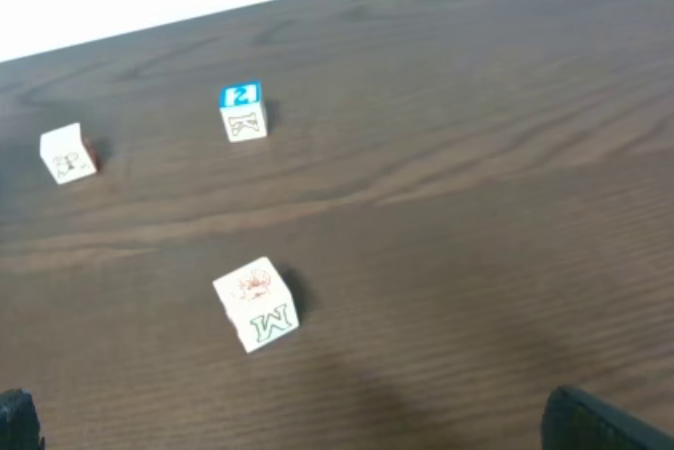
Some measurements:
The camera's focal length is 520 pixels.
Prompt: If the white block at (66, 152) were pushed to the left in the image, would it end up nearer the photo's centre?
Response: no

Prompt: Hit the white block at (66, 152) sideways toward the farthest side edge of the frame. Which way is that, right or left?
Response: right

